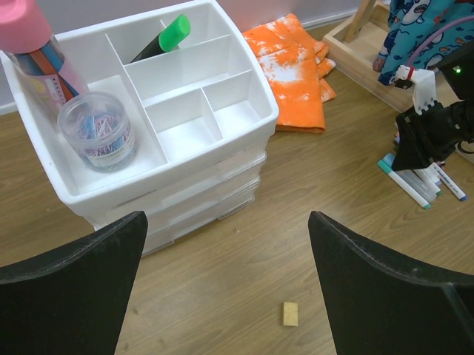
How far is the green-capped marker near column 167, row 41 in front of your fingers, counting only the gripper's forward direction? 8.6 inches
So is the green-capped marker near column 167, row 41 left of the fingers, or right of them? left
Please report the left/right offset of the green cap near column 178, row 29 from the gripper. left by 2.1 inches
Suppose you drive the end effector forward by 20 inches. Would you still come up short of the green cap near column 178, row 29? no
